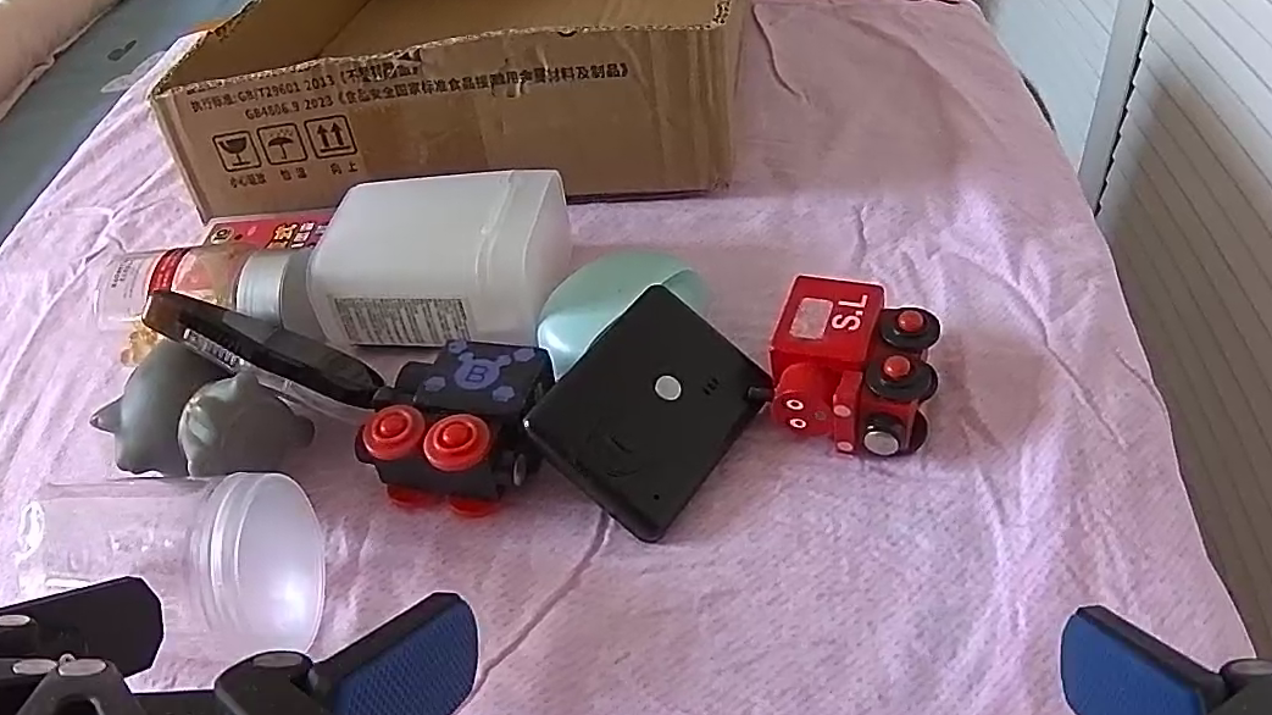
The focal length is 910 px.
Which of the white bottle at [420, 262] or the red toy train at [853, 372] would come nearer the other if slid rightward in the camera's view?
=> the white bottle
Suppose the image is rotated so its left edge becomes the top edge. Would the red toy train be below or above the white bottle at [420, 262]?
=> below
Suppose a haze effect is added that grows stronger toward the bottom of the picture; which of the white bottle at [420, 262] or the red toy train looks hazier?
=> the red toy train
